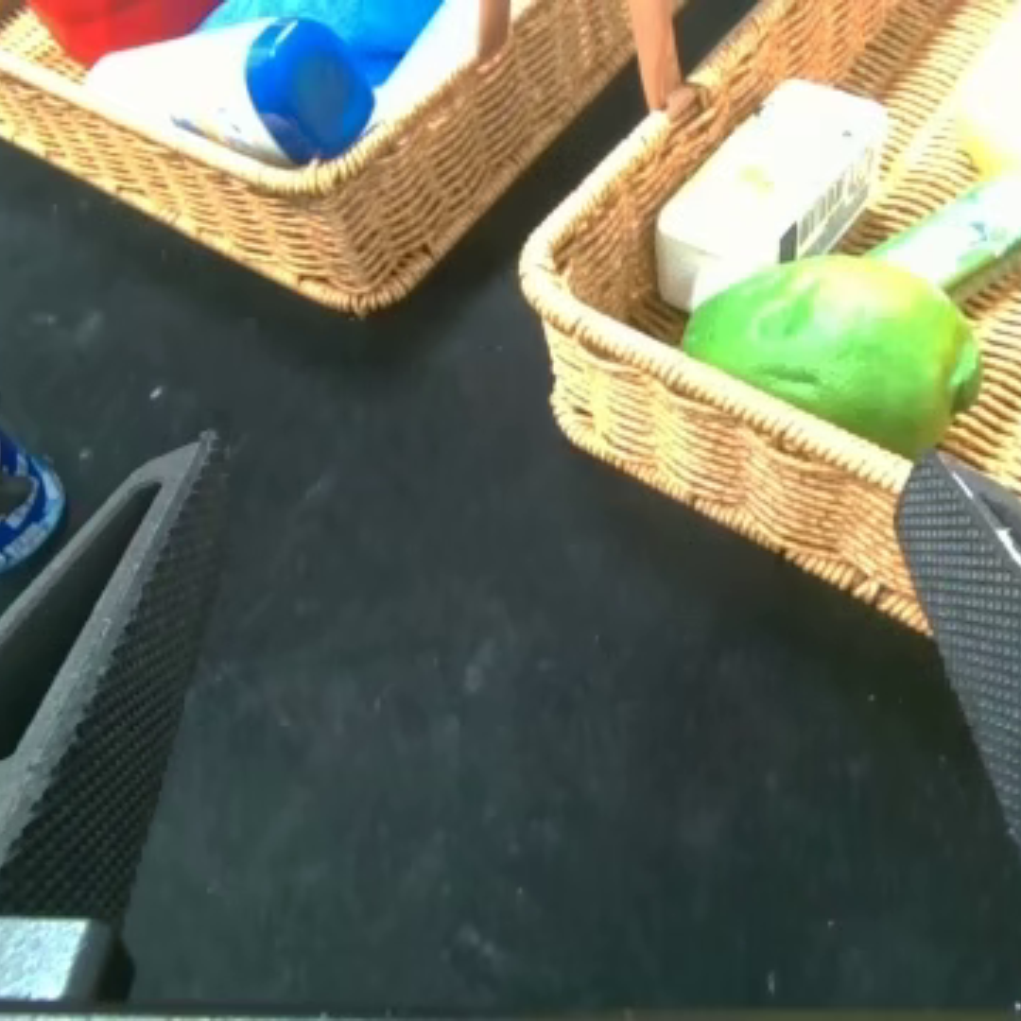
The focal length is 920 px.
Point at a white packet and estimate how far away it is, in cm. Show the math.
Position in the image: (772, 182)
Endpoints: (671, 301), (869, 102)
Size in pixels = √((869 − 671)² + (301 − 102)²) = 281 px
Physical size ≈ 9.2 cm
Depth = focal length × physical size ÷ size in pixels = 920 × 9.2 ÷ 281 = 30.1 cm
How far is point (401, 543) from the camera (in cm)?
31.3
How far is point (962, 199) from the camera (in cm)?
30.2
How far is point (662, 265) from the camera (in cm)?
31.6
